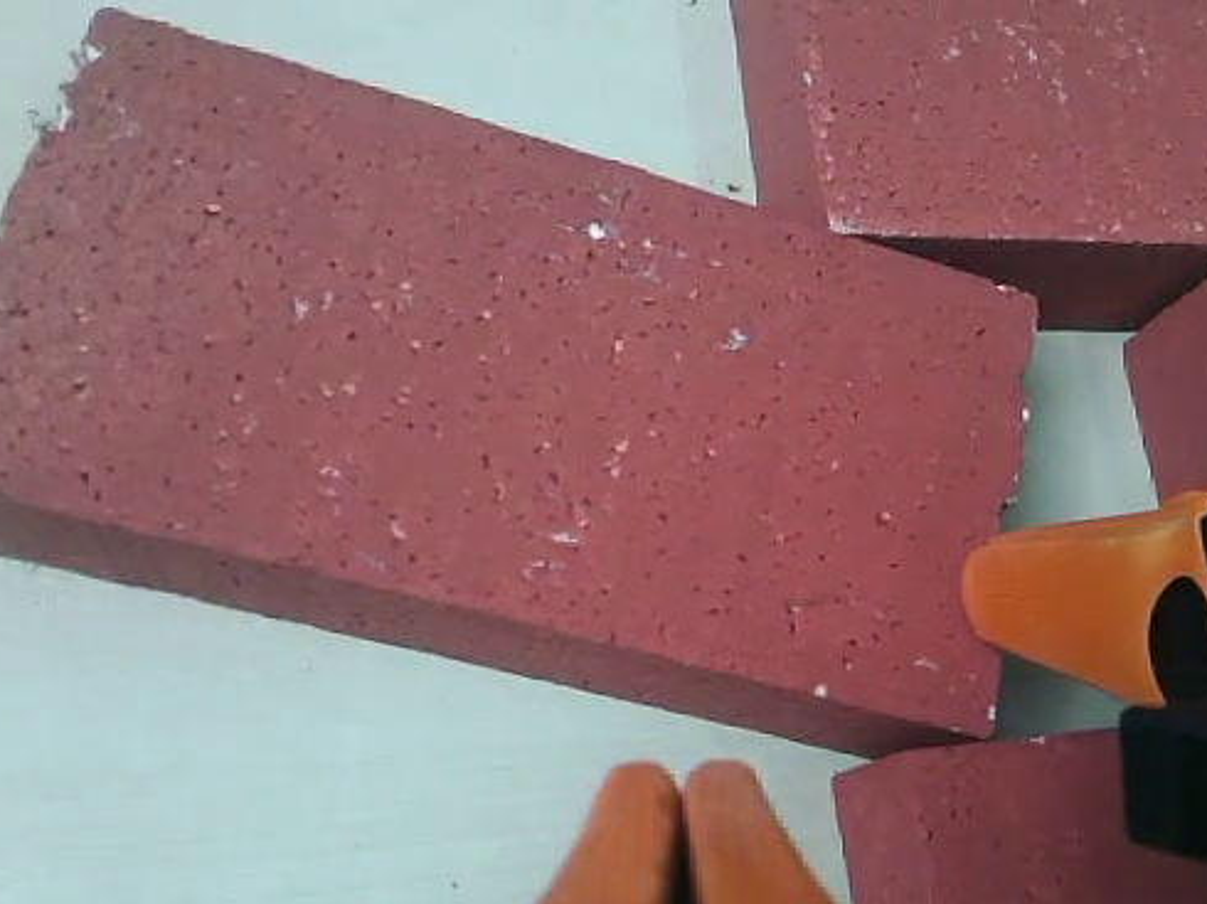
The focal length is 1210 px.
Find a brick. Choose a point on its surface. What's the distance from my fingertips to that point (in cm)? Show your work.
Where the fingertips would meet: pixel (683, 859), depth ≈ 12.0 cm
Brick: pixel (321, 351), depth ≈ 26.2 cm
Forward = object depth - fingertip depth = 26.2 - 12.0 = 14.2 cm
Right of the fingertips ≈ -7.6 cm
Down from the fingertips ≈ -7.2 cm
Total distance = √(forward² + right² + down²) = √(14.2² + (-7.6)² + (-7.2)²) = 17.6 cm
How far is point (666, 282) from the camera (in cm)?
28.7
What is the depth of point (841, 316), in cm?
29.5
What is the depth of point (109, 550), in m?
0.260
